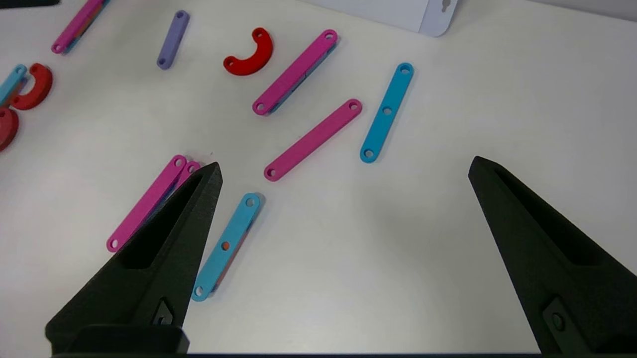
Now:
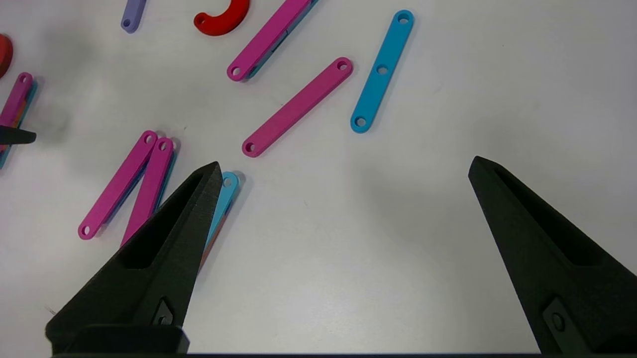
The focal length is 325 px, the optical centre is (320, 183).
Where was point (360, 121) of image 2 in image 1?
[368, 153]
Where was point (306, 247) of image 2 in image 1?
[320, 262]
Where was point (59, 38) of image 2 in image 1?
[98, 71]
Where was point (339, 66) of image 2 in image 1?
[350, 106]
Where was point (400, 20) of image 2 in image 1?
[402, 70]
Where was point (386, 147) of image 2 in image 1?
[390, 176]
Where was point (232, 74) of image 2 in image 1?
[256, 109]
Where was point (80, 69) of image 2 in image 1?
[115, 99]
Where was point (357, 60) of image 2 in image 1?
[365, 102]
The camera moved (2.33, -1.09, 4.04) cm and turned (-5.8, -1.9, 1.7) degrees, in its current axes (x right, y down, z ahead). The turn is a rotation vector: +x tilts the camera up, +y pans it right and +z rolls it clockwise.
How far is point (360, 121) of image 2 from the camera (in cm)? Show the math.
Same point in image 1: (368, 153)
Lens distortion: small
Corrected for the turn = (368, 153) rotated by (5.8, 1.9, -1.7) degrees = (378, 118)
Parallax in x = 378 - 360 = 18 px
Pixels from centre = 378 - 320 = 58 px
Depth = (focal length * move right - pixels from centre * move ahead) / parallax = (325 * 2.33 - 58 * 4.04) / 18 = (757.25 - 234.32) / 18 = 522.93 / 18 = 29.1 cm
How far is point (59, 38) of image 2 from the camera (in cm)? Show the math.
Same point in image 1: (98, 71)
Lens distortion: small
Corrected for the turn = (98, 71) rotated by (5.8, 1.9, -1.7) degrees = (101, 42)
Parallax in x = 101 - 59 = 42 px
Pixels from centre = 101 - 320 = -219 px
Depth = (focal length * move right - pixels from centre * move ahead) / parallax = (325 * 2.33 - (-219) * 4.04) / 42 = (757.25 - (-884.76)) / 42 = 1642.01 / 42 = 39.1 cm
